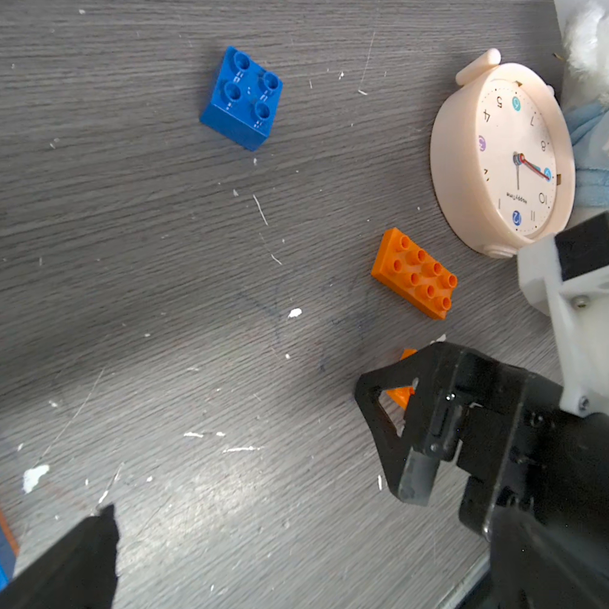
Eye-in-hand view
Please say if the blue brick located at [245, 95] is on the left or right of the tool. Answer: Left.
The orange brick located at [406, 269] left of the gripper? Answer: Nope.
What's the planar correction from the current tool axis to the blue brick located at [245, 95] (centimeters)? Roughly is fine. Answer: 2 cm left, 9 cm up.
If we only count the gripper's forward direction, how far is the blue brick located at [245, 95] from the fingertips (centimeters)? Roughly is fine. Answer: Approx. 16 cm.
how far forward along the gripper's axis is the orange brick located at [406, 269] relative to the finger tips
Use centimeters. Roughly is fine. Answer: Approx. 18 cm.
